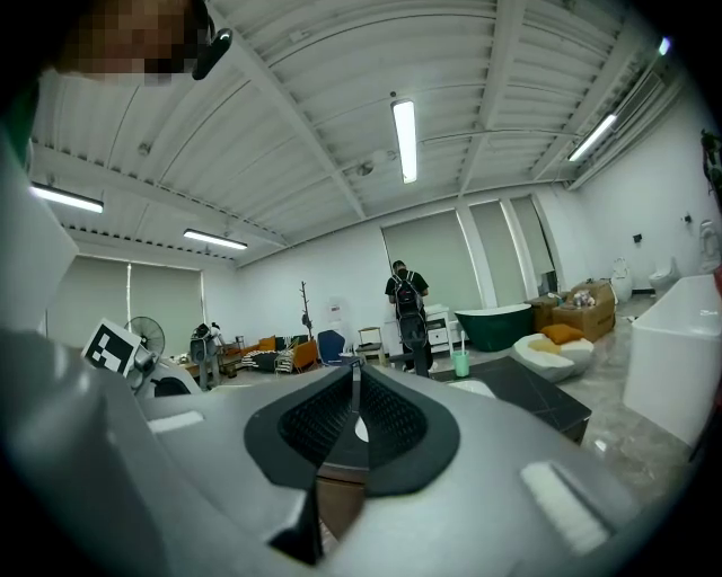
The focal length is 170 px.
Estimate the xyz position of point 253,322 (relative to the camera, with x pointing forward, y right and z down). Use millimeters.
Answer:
(4015, -2707, 1062)

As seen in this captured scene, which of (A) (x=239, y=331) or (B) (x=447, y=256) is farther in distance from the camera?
(A) (x=239, y=331)

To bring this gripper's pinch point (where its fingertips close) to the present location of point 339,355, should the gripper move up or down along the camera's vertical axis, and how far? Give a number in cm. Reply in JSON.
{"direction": "down", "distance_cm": 97.8}

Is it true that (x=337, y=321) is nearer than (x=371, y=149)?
No

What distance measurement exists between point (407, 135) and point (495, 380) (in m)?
1.938

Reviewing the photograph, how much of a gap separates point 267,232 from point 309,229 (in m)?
0.860

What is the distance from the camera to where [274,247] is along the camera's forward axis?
3.745 metres

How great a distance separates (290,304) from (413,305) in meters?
2.765

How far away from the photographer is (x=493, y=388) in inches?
16.50

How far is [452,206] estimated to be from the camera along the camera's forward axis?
9.546ft

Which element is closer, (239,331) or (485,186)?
(485,186)

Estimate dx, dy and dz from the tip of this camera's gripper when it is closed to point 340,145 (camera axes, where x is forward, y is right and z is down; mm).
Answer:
(1534, -180, -1620)

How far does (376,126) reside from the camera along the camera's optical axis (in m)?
1.443

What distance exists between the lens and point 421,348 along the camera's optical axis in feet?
2.093

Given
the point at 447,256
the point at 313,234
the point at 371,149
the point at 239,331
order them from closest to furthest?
the point at 371,149
the point at 447,256
the point at 313,234
the point at 239,331

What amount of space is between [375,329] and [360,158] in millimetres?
2497

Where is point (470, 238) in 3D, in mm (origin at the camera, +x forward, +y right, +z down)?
(2776, 2132, -825)

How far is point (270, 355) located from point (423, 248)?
3.750 meters

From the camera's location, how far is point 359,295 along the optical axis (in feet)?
10.906

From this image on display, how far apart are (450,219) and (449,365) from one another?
103.39 inches

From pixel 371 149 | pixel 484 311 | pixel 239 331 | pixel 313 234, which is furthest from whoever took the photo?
pixel 239 331

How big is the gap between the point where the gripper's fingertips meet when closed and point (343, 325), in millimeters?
3360

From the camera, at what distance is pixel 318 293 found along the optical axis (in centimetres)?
355.8

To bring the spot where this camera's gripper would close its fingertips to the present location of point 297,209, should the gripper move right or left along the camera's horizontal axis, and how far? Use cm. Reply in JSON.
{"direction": "left", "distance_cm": 100.1}

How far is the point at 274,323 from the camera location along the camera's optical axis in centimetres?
382.3

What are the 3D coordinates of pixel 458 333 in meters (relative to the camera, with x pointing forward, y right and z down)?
(2.680, 1.799, 0.893)

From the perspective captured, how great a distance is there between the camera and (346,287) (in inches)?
133.92
